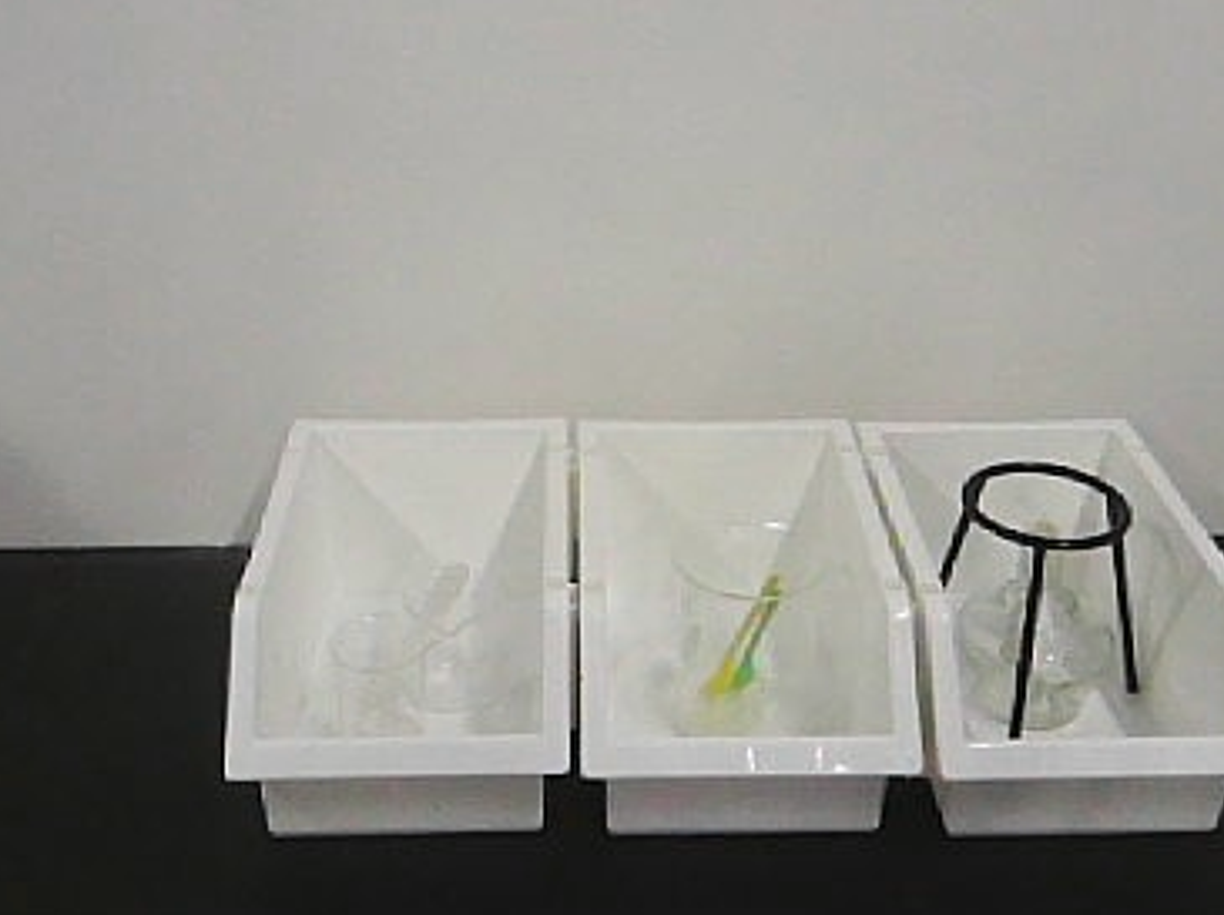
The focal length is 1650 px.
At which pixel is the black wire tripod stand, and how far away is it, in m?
(974, 521), 0.927 m
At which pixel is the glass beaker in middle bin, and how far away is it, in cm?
(732, 594), 93.8 cm
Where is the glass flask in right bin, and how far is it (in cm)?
(1071, 688), 86.4 cm
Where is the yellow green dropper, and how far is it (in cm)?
(736, 675), 85.9 cm
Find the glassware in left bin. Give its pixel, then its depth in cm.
(383, 672), 88.4 cm
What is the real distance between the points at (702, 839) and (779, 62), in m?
0.415
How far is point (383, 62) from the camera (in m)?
0.900
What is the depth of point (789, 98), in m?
0.910
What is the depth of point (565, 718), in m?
0.750
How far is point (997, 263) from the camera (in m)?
0.952
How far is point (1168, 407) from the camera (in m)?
0.999
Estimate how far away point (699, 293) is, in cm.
96.0
